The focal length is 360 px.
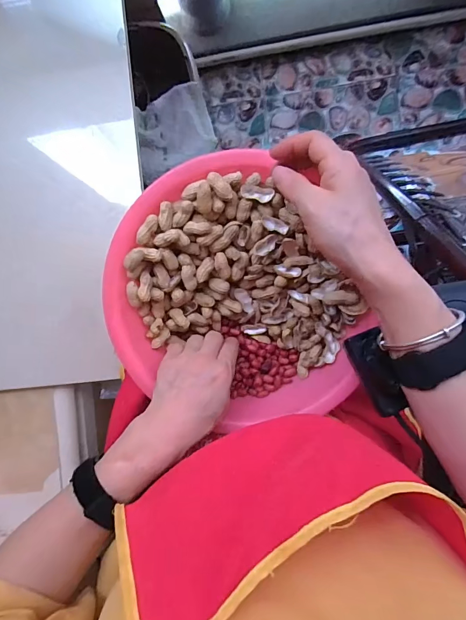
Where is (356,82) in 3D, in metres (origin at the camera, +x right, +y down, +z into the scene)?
(0.288, -0.531, 0.841)

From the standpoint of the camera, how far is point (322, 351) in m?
0.384

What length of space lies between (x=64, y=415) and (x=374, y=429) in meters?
0.399

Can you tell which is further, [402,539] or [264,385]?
[264,385]

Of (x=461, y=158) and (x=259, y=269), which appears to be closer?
(x=259, y=269)

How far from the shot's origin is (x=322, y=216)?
0.257 m

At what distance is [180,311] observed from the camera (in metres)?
0.388

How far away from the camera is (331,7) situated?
83.4 centimetres

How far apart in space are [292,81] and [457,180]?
0.526 meters

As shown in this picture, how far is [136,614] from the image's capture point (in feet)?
0.523

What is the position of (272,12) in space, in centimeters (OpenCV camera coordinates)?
(9.3, -69.9, 84.5)

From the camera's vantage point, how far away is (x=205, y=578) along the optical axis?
0.172m

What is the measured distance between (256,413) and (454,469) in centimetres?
17.5

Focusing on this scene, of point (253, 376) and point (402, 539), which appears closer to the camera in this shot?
point (402, 539)

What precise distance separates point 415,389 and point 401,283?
0.080 meters

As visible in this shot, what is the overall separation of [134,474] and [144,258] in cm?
19.0

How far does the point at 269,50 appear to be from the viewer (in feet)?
2.820

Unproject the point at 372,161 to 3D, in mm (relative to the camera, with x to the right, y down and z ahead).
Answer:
(252, -269, 652)

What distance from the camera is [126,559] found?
0.190 m

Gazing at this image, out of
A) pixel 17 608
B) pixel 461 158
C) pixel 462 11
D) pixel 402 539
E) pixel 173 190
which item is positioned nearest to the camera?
pixel 402 539

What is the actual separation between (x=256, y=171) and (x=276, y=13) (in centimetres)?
77.6

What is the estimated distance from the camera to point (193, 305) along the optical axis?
386 millimetres

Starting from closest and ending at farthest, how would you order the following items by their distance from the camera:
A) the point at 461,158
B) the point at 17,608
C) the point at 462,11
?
the point at 17,608 < the point at 461,158 < the point at 462,11
